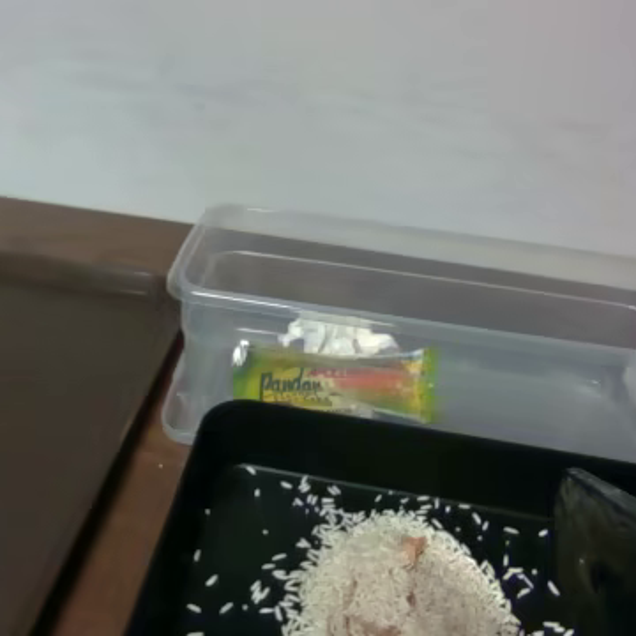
1. distance left right from fingers to the green-yellow wrapper, in inches?
right: 2.8
2. How far must I translate sideways so my jaws align with the black tray located at column 389, row 460, in inches?
right: 2.8
3. The black tray located at column 389, row 460 — how far ahead of the fingertips along the approach axis, in inches? Leave out the unit.
6.9
4. How much more must the gripper move forward for its fingers to be level with the green-yellow wrapper, in inches? Leave out the unit.
9.4
